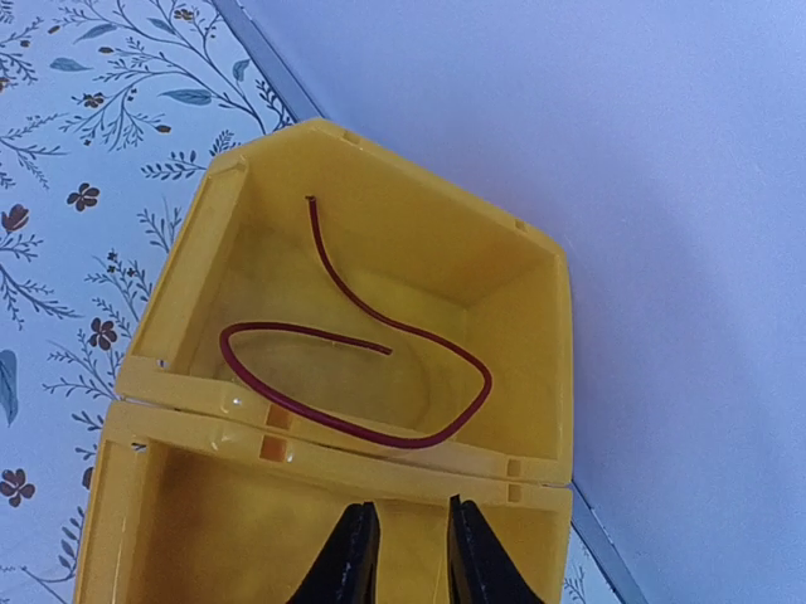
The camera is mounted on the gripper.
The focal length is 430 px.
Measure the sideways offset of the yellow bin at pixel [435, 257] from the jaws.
right: 0.6in
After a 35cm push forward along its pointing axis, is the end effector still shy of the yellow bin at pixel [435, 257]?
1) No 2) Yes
1)
